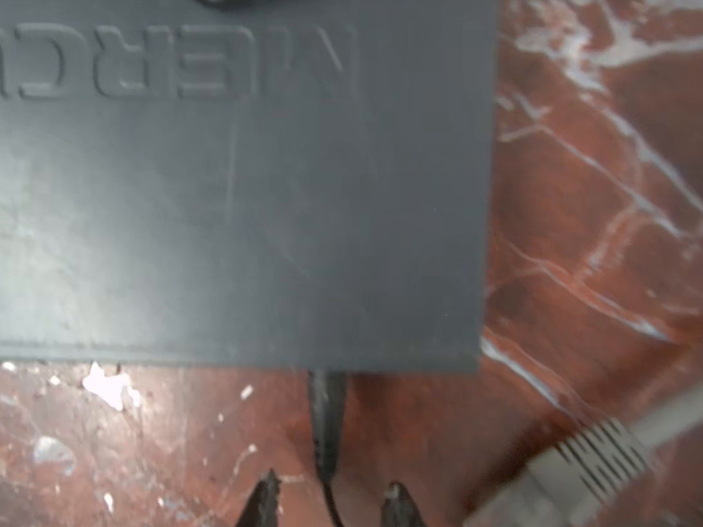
### In image pixels, stepping by dx = x of the small black plug at [327, 425] minus x of the grey network plug at [556, 486] moves you which way, left or right?
left

### Turn this picture upside down. Is the small black plug at [327, 425] then on the right or left of the grey network plug at [556, 486]?
right

